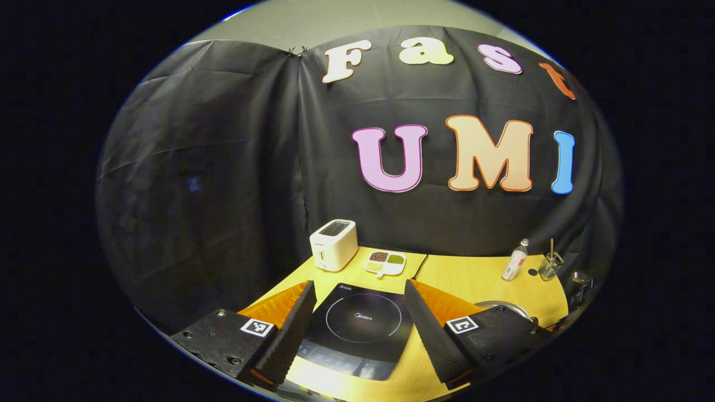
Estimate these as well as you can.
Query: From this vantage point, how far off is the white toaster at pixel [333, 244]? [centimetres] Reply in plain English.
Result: The white toaster at pixel [333, 244] appears at a camera distance of 57.7 cm.
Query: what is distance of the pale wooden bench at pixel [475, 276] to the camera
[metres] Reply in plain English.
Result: The depth of the pale wooden bench at pixel [475, 276] is 0.485 m.
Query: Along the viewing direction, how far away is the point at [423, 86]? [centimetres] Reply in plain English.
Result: From the viewpoint of this photo, the point at [423, 86] is 47.6 cm away.
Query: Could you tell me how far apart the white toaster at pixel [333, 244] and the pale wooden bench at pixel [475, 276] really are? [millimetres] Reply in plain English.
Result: A straight line from the white toaster at pixel [333, 244] to the pale wooden bench at pixel [475, 276] would be 523 mm long.
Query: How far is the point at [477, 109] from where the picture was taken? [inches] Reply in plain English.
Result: The point at [477, 109] has a depth from the camera of 16.7 in.
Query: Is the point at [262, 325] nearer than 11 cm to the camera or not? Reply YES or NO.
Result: YES
